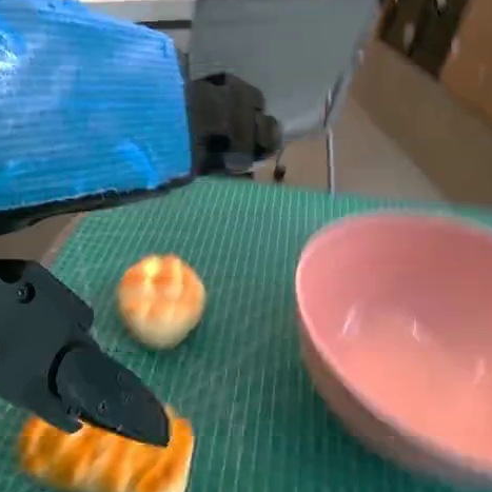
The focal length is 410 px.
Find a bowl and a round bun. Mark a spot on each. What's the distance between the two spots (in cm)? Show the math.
Bowl: at (413, 335), depth ≈ 33.6 cm
Round bun: at (160, 300), depth ≈ 33.0 cm
Difference across the image ≈ 20.8 cm
Depth difference = 33.6 − 33.0 = 0.6 cm
Straight-line distance = √(difference across the image² + depth difference²) = √(20.8² + 0.6²) = 20.8 cm
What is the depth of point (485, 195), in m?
1.561
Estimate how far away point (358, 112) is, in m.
2.074
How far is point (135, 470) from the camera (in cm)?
23.5
